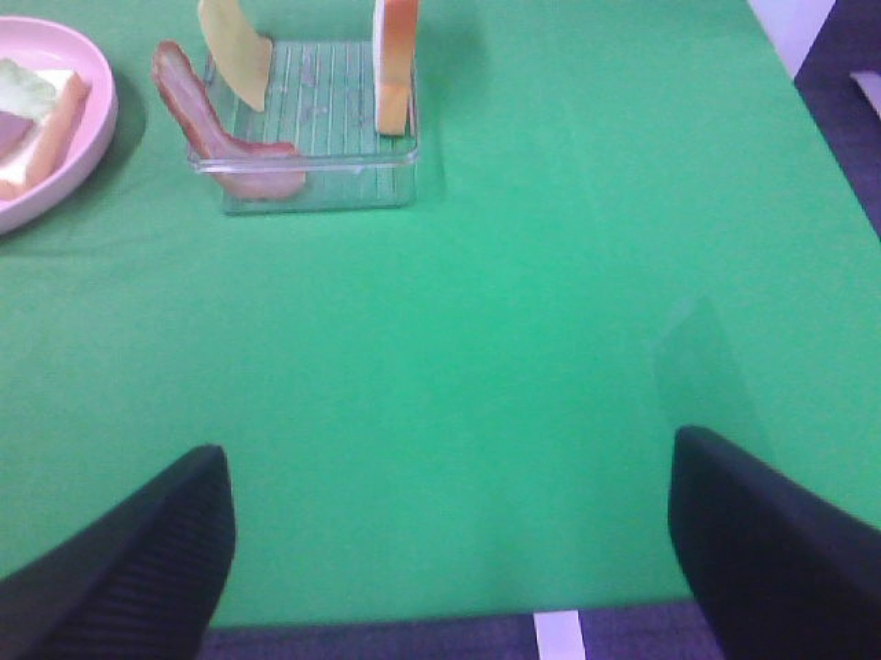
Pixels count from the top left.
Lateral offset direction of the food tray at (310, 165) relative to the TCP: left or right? Left.
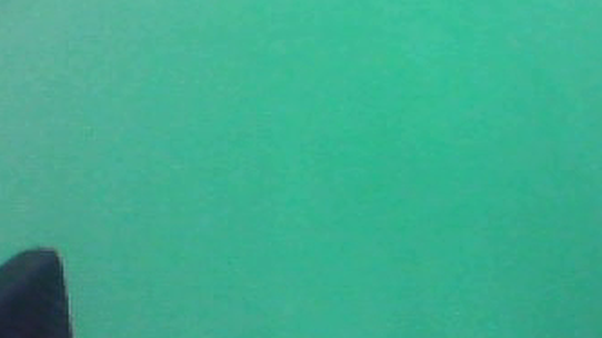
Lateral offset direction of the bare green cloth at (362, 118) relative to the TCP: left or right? Right.
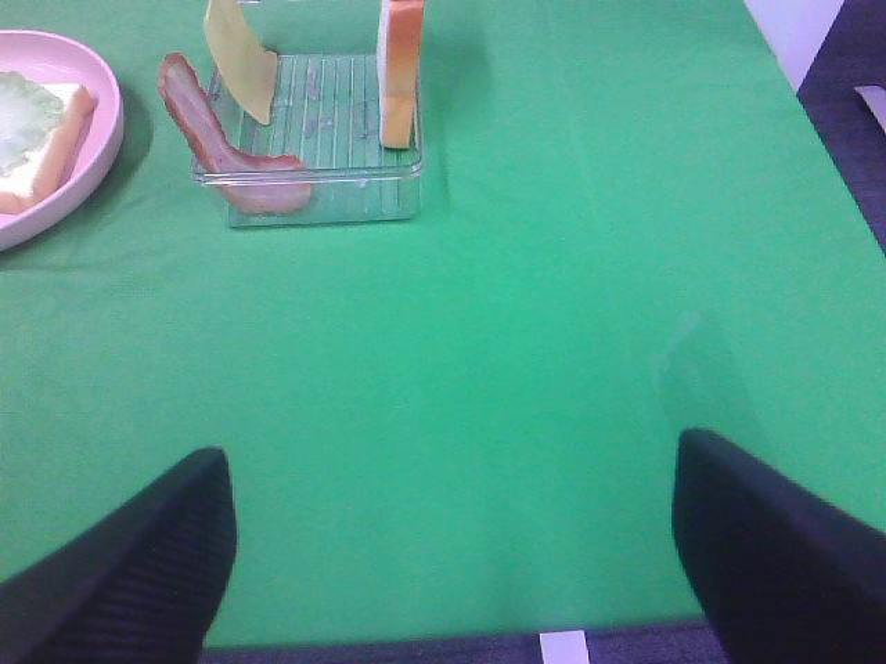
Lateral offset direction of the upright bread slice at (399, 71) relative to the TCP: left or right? Left.
